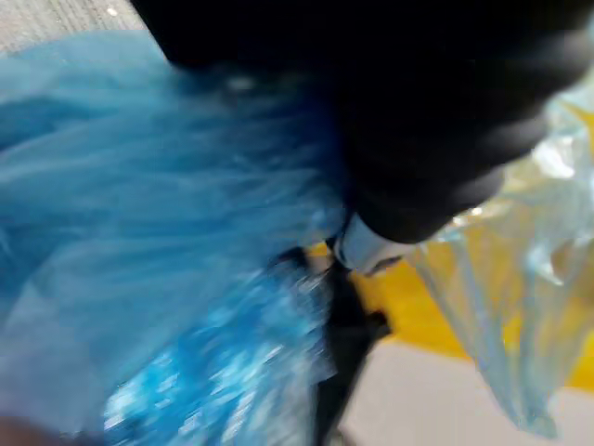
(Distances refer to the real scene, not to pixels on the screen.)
Measure the spot at pixel (333, 239) to the spot at pixel (40, 398), straight line. Round it.

Roughly 10 cm

Depth to the spot at pixel (164, 48), please. Round it.

Roughly 7 cm

Quick one: depth of the spot at pixel (64, 203)? Round it.

Roughly 9 cm

How far into the scene is the spot at pixel (290, 126), counting from the camera? Round it.

Roughly 8 cm

Can you tell how far the spot at pixel (333, 239) is from the camera? Round it.

Roughly 11 cm

Need depth of the spot at pixel (494, 128) from the camera. Round it.

Roughly 5 cm

What's the range from the camera to the spot at pixel (450, 215)? Round it.

Roughly 7 cm

